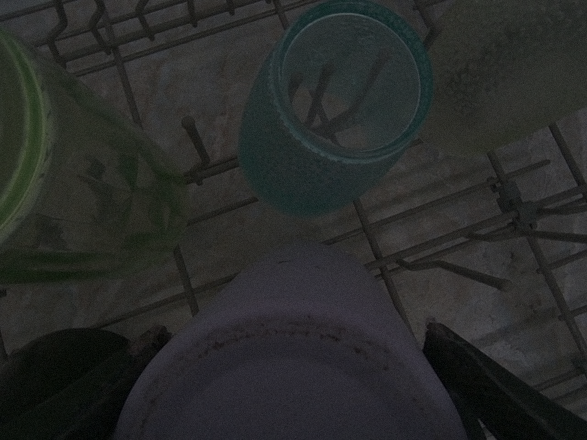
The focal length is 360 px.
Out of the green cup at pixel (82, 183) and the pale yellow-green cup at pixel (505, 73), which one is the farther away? pale yellow-green cup
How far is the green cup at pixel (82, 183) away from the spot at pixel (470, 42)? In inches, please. 6.1
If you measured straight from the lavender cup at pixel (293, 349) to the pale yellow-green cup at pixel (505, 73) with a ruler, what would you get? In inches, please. 5.5
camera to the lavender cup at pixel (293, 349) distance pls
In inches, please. 2.7
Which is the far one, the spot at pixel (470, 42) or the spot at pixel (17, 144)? spot at pixel (470, 42)
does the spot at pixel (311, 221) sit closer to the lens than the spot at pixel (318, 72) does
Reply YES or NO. NO
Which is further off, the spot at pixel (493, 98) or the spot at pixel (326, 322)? spot at pixel (493, 98)
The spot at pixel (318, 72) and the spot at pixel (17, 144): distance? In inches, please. 3.5
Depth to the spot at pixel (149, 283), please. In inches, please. 9.4
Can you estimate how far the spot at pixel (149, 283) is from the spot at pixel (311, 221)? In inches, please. 4.6
